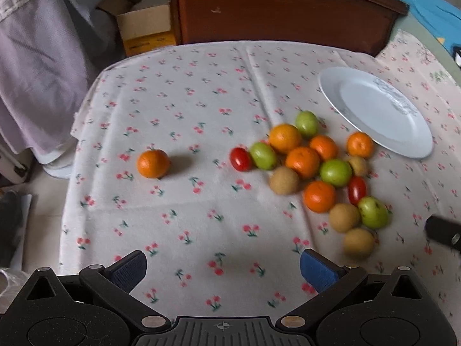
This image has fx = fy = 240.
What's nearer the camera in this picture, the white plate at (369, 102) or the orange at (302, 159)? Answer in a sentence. The orange is in front.
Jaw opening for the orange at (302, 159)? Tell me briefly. roughly 0.033 metres
